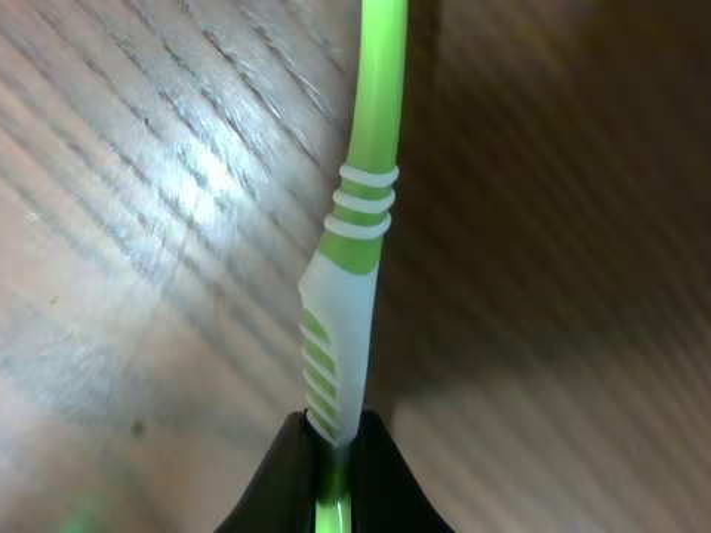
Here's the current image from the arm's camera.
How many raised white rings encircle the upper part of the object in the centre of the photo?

Three rings.

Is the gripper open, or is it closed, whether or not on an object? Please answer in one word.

Closed

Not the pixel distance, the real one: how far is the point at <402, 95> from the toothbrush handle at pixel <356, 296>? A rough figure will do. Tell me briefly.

Looks like 3 cm.

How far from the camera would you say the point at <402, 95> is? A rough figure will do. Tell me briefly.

About 7 cm.

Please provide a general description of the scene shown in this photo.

A slender green and white object, resembling a toothbrush handle with ribbed white grips, extends from the top of the view down to a pair of black gripper fingers at the bottom. Behind it is a brown surface with visible wood grain. A bright reflection appears on the left, while a dark shadow covers much of the right.

